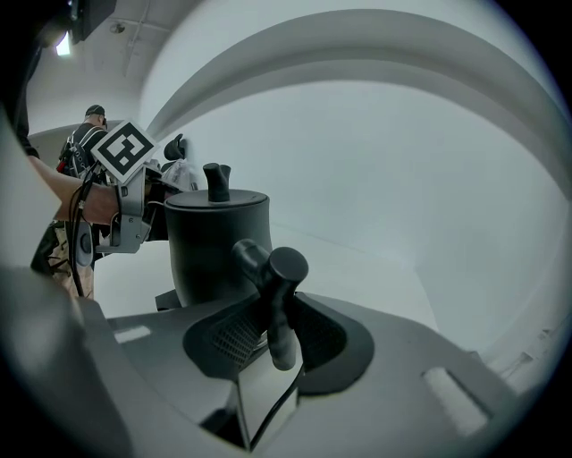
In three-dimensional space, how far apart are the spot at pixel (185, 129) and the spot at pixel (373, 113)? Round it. 116 centimetres
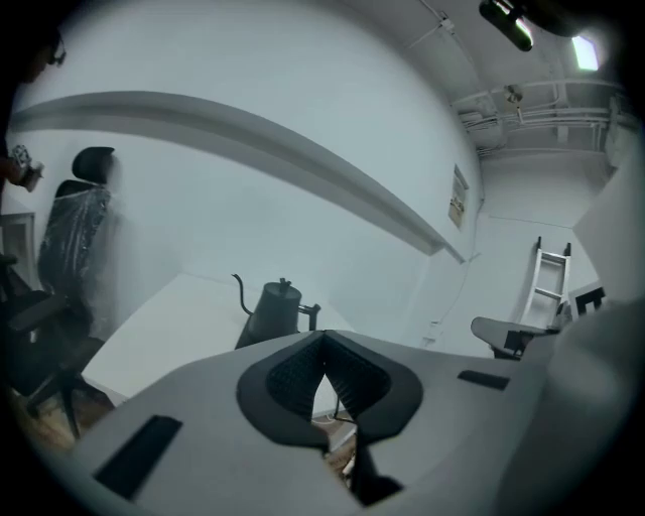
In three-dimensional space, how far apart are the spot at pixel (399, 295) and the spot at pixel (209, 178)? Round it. 153 centimetres
